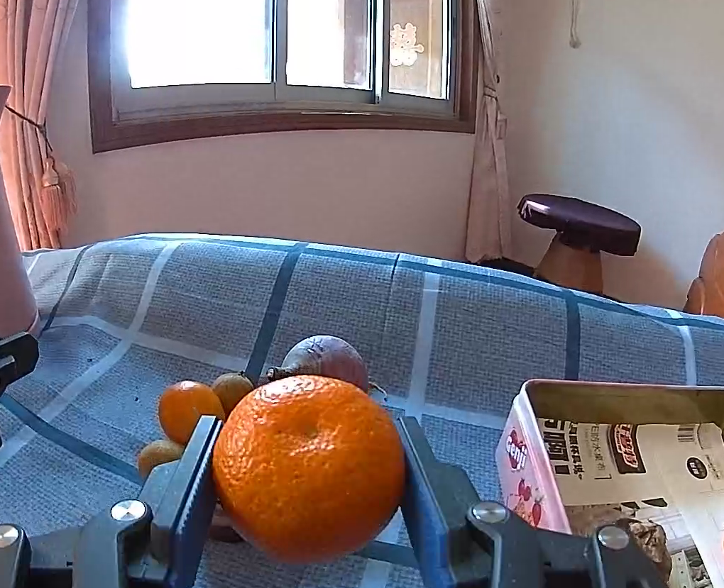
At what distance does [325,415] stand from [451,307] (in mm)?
211

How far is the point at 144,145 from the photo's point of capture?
0.97 metres

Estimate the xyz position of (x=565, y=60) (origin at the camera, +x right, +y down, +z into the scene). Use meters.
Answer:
(1.155, -1.275, 1.962)

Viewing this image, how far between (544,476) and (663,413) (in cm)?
13.9

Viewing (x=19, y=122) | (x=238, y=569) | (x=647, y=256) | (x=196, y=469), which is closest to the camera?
(x=196, y=469)

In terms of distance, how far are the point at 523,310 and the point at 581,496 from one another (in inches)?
5.21

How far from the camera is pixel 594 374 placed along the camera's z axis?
0.26 m

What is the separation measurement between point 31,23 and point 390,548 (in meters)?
1.02

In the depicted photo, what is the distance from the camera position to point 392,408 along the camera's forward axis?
0.835 ft

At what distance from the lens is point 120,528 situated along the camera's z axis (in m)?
0.06

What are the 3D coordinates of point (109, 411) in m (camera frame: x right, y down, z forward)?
(-0.152, 0.072, 0.226)

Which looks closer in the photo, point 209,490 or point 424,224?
point 209,490

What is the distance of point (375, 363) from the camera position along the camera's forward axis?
0.913ft

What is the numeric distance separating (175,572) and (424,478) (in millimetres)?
54

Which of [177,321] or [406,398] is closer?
[406,398]

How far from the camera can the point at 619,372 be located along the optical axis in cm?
26.1

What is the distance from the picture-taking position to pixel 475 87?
6.732 feet

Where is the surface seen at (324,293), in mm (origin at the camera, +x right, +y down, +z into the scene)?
(-26, 0, 303)

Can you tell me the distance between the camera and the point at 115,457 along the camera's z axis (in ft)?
0.64

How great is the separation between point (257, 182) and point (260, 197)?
50 mm

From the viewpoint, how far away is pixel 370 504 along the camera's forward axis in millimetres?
85

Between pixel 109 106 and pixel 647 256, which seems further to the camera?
pixel 647 256

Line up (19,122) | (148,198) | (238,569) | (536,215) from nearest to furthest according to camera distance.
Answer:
(238,569), (19,122), (148,198), (536,215)
